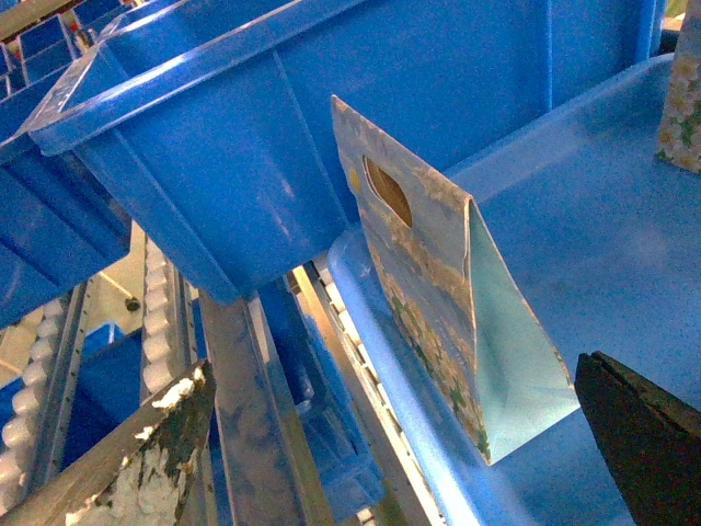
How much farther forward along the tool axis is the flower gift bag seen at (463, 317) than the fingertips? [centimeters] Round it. About 5 centimeters.
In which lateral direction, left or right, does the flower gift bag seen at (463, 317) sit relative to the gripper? Right.
